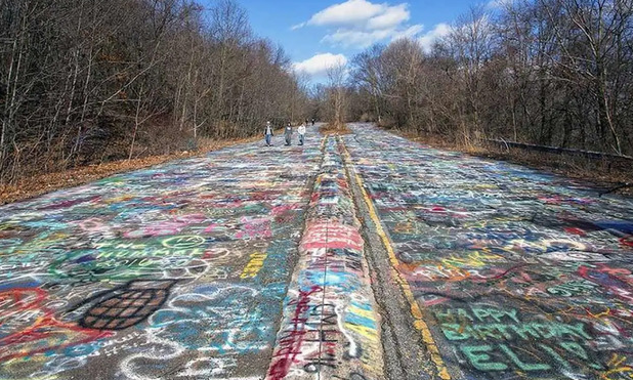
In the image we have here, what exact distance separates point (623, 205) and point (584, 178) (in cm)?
411

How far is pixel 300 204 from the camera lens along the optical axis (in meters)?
9.38

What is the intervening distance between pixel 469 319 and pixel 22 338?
375cm

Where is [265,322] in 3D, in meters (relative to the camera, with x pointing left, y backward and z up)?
(0.44, -3.79, -1.14)

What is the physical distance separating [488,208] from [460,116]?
21890mm

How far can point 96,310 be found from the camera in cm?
406

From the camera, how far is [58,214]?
8.41 meters

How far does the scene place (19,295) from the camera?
444 centimetres

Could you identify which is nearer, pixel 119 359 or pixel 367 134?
pixel 119 359

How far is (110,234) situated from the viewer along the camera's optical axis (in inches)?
272

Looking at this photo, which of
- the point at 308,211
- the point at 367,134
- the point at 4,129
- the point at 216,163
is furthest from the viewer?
the point at 367,134

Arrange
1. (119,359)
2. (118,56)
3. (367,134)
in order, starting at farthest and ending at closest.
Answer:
(367,134) > (118,56) > (119,359)

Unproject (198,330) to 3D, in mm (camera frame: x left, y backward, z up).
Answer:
(985, -3647, -1168)

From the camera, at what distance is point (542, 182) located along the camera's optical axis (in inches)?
471

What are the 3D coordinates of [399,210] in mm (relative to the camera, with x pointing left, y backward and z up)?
(-1682, -8802, -412)

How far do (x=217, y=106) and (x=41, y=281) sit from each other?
115 feet

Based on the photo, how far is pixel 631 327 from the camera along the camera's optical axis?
144 inches

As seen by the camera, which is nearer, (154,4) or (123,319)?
(123,319)

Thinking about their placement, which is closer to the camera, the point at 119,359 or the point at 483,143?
the point at 119,359

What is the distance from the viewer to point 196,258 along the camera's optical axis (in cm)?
562

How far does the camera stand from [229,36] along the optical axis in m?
39.3

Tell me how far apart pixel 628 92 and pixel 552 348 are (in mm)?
18294

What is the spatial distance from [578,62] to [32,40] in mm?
20440
